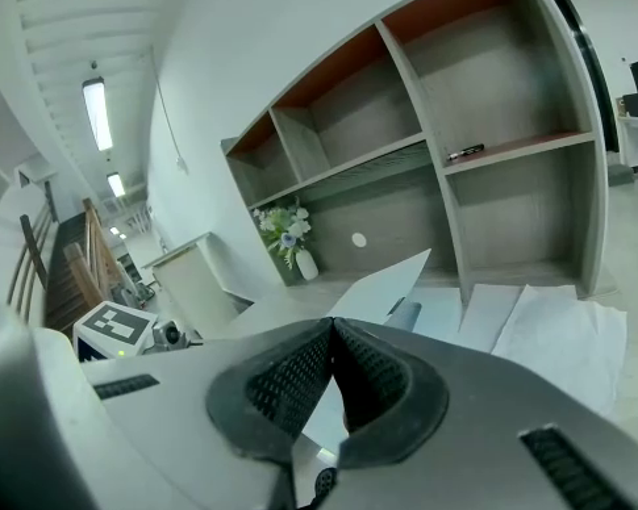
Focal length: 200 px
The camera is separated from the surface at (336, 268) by 75cm.
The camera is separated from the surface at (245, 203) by 68cm.
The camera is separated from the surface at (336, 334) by 11cm.
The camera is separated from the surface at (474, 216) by 36cm.
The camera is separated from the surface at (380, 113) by 37cm.
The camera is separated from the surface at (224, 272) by 180cm.
